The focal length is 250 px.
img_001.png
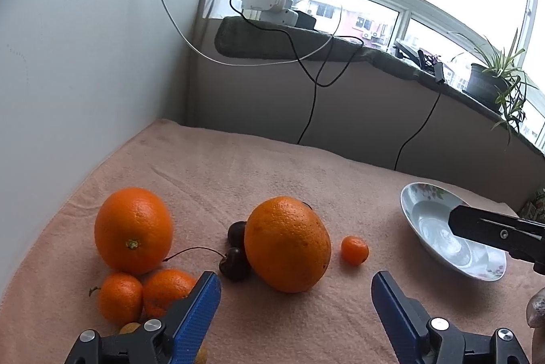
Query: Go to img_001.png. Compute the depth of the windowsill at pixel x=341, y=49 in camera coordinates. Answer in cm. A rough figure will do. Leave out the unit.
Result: 41
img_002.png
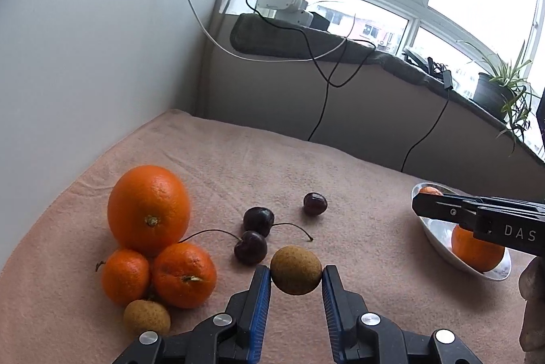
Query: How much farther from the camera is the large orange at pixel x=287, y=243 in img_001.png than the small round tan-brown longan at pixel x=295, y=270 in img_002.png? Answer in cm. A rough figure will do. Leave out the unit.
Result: 5
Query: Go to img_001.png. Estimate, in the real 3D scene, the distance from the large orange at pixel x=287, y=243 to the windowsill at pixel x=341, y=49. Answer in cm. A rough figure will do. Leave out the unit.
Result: 43
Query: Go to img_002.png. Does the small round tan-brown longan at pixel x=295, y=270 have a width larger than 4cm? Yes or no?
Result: No.
